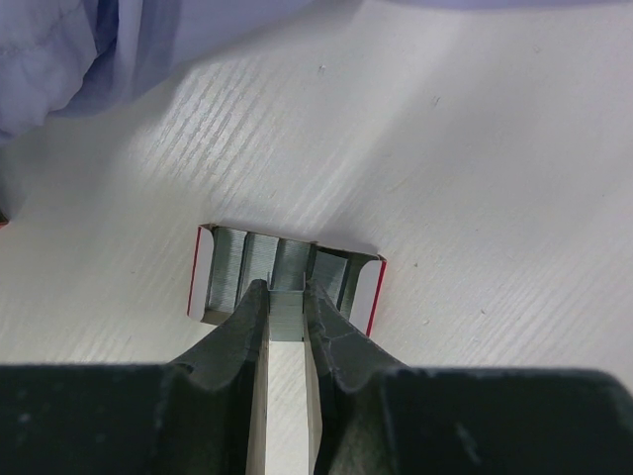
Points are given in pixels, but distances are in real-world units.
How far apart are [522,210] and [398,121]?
5.9 cm

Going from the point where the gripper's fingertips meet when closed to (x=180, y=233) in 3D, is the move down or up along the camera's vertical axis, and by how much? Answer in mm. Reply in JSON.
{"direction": "up", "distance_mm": 19}

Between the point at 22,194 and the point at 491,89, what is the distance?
0.188 metres

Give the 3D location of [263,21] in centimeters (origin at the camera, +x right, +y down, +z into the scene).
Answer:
(-1.6, -6.6, 13.0)

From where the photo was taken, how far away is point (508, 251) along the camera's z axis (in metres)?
0.173

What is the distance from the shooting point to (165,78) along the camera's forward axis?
0.154 metres

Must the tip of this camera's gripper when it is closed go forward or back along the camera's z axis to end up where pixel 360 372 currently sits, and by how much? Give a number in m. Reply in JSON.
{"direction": "back", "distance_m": 0.077}

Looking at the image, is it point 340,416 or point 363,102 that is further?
point 363,102

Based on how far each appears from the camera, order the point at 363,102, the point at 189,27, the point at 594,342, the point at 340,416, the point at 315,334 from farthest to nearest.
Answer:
the point at 594,342 > the point at 363,102 > the point at 189,27 > the point at 315,334 > the point at 340,416

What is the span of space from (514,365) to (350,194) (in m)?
0.102

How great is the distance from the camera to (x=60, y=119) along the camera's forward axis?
0.161 metres

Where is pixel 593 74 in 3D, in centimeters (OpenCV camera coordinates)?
(9.9, -5.8, 15.8)

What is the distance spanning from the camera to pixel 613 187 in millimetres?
167

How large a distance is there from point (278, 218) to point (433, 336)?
0.266 ft

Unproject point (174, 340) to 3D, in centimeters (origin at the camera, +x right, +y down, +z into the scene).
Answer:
(-6.2, 4.5, 18.2)

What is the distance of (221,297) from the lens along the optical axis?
16.7 centimetres

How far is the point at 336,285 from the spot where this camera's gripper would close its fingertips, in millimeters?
24

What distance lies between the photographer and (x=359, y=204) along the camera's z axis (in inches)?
6.64

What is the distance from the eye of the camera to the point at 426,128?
0.162 meters

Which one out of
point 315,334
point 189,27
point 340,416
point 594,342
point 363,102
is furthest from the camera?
point 594,342

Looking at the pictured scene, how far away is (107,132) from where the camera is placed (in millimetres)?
162

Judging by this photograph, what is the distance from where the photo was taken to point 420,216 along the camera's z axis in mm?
169

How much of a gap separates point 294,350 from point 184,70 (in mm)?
121

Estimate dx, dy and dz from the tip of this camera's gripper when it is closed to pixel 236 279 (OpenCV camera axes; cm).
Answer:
(-2.1, -0.1, 1.9)

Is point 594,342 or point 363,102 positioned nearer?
point 363,102

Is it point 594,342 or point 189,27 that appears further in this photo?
point 594,342

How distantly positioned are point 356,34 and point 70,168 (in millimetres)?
122
